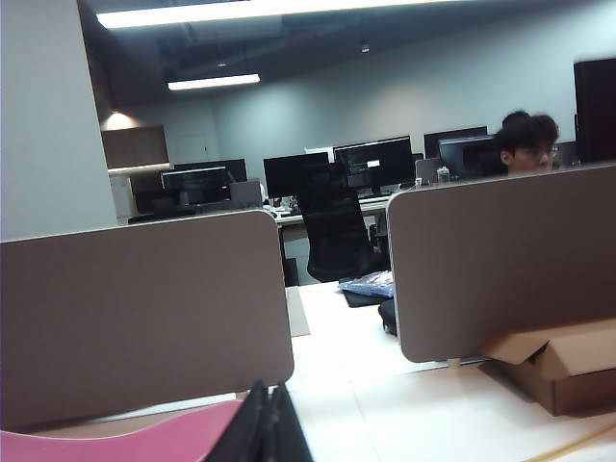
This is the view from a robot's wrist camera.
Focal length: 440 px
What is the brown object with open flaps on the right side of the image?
It is an open cardboard box.

Which one is closer to the lens, the cardboard box at 559,361 or the seated person at 525,144, in this image?
the cardboard box

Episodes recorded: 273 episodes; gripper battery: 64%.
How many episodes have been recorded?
A total of 273 episodes have been recorded.

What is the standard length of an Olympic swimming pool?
50 metres.

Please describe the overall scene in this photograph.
The photograph shows an office with desks, several dark computer monitors and a black mesh office chair, lit by long ceiling lights. Two brown-grey divider panels stand in the foreground on a white surface, with an open cardboard box on the right and a pink object at the lower left. A person with dark hair and glasses is partly visible behind the right-hand divider.

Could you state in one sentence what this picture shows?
The picture shows an office workspace viewed across a white surface, with divider panels in front of desks and computer monitors.

Let me know how far beyond the spot at 37,405 the spot at 524,115 sits along the viewing direction. Answer in m.
roughly 0.93 m

